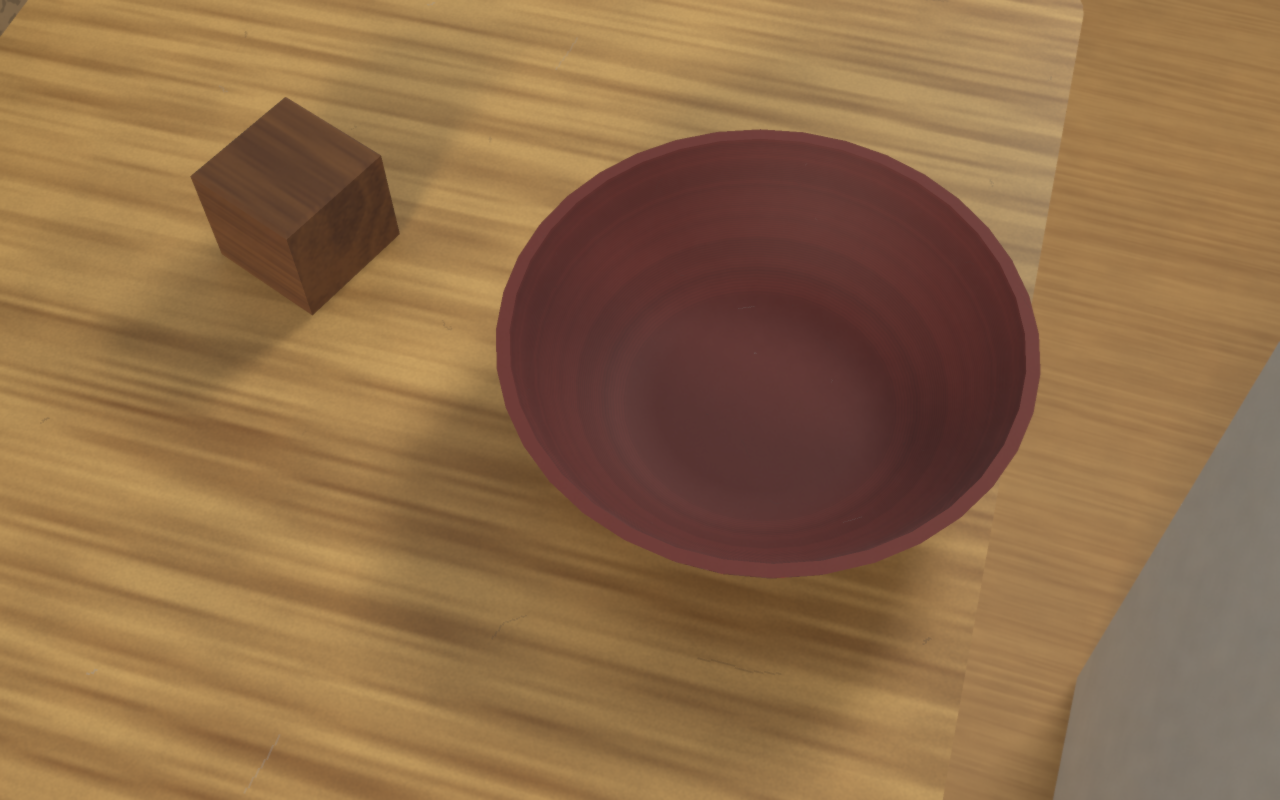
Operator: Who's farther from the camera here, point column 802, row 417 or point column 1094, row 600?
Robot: Point column 1094, row 600.
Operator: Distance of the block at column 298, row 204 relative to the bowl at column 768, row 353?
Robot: 4.5 inches.
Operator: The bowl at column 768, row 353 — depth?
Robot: 14.0 inches.
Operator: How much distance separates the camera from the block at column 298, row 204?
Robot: 13.7 inches.
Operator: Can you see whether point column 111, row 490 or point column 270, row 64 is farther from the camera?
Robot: Point column 270, row 64.
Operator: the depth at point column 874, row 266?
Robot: 14.1 inches.
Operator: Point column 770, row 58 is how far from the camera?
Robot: 16.3 inches.
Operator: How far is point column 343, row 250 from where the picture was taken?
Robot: 14.3 inches.
